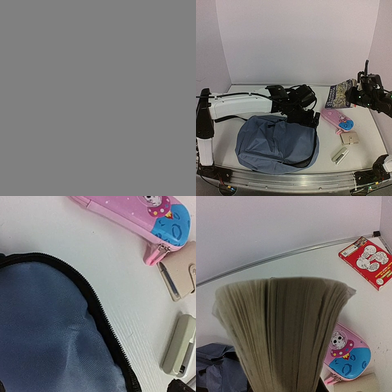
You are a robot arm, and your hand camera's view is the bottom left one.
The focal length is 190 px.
Input: Need the left-right offset of the blue fabric at pixel (26, 348) wrt the fingertips. (in cm) Answer in JSON. Count right as positive.
Output: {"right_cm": -5.0}
Input: Along the direction of approach, how far does the blue fabric at pixel (26, 348) lie ahead of the tips? (in cm) Answer in JSON.
Output: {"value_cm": 4.8}
